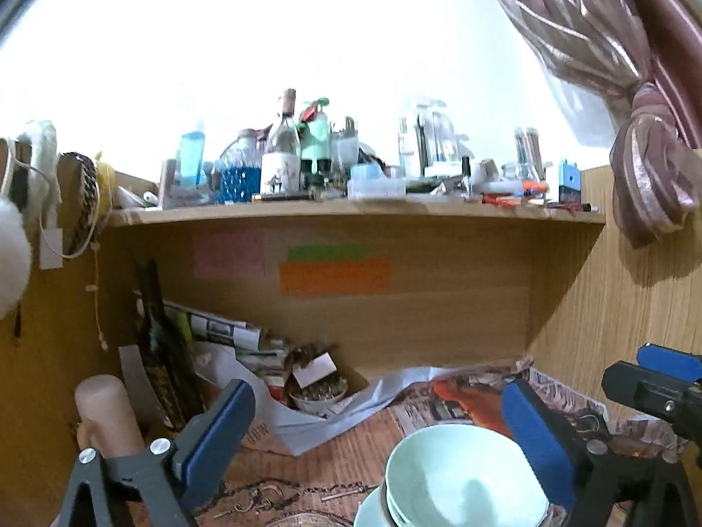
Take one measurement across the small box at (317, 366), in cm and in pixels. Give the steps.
Physical size: about 7.0 cm
Endpoints: (295, 378), (332, 359)
Apparent size = sqrt((332 - 295)^2 + (378 - 359)^2) = 42 px
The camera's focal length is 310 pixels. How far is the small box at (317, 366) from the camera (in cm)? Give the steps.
Distance = focal length * physical size / apparent size = 310 * 7.0 / 42 = 51.7 cm
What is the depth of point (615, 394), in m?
0.101
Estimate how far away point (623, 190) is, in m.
0.247
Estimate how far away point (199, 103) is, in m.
0.445
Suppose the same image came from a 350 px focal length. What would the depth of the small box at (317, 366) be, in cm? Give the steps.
Distance = focal length * physical size / apparent size = 350 * 7.0 / 42 = 58.3 cm
